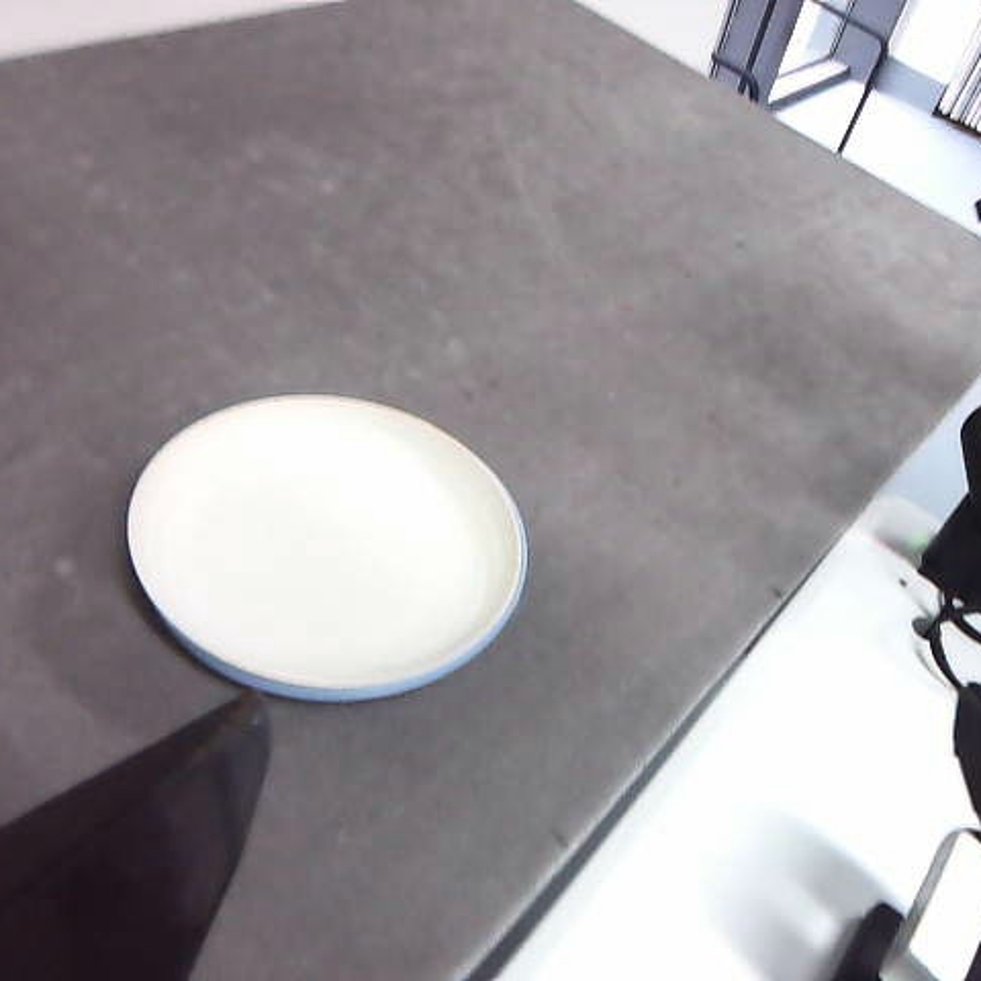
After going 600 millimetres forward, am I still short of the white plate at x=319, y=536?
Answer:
No
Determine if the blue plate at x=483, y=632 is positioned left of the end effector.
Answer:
Yes
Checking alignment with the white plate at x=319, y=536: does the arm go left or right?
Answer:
Left
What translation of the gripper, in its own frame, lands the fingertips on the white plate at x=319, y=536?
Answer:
17.1 centimetres to the left; 13.9 centimetres down; 38.4 centimetres forward
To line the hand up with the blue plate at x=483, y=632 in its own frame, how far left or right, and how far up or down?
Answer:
7.4 centimetres to the left; 17.9 centimetres down
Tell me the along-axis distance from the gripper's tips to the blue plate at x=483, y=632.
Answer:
34.2 centimetres
